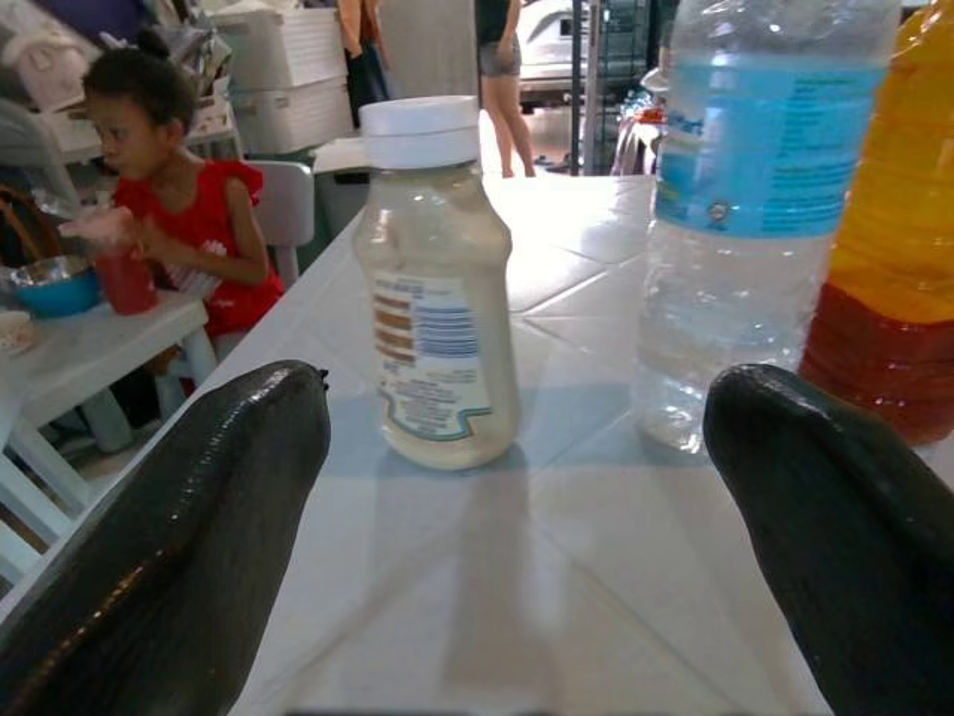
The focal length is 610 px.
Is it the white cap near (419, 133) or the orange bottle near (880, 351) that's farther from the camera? The orange bottle.
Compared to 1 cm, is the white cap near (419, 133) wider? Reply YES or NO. YES.
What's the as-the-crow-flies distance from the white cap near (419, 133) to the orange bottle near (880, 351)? About 18.5 cm.
